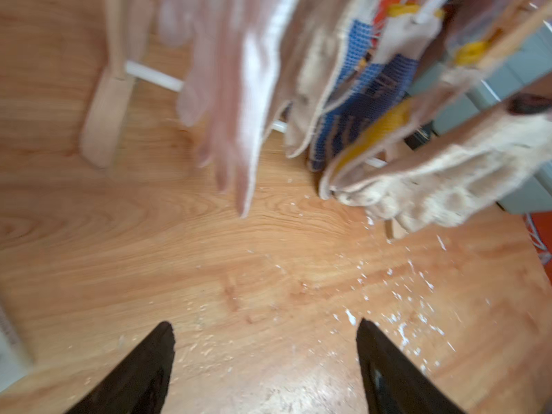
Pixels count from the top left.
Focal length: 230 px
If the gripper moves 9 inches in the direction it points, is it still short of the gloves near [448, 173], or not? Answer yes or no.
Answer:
no
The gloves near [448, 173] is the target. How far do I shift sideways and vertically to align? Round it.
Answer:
7 inches right, 0 inches up
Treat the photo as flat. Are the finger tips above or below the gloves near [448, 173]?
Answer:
below
